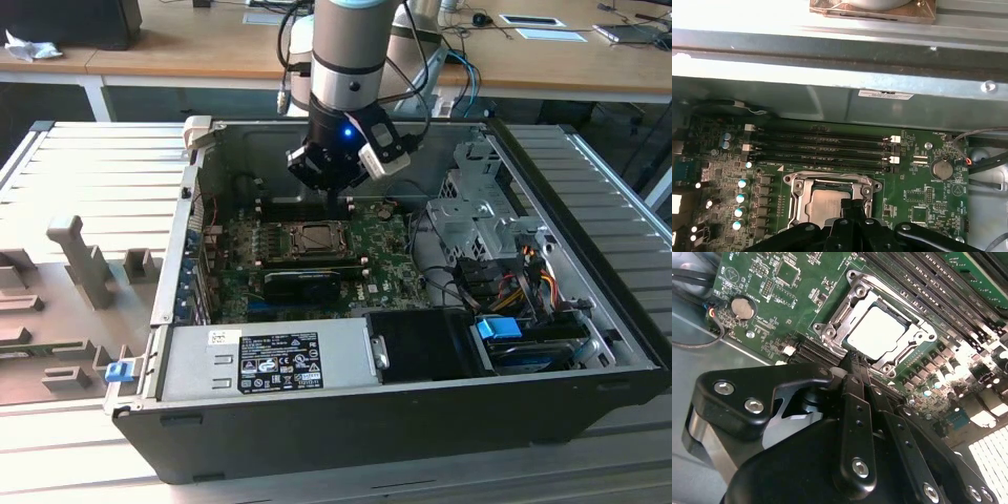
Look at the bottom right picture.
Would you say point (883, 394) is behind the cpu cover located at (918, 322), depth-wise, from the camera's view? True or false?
False.
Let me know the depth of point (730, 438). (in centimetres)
6.7
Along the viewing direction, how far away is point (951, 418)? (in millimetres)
258
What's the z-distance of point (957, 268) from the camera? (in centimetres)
15.3
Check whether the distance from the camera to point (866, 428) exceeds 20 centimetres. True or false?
False.
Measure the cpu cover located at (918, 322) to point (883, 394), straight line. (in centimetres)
9.9
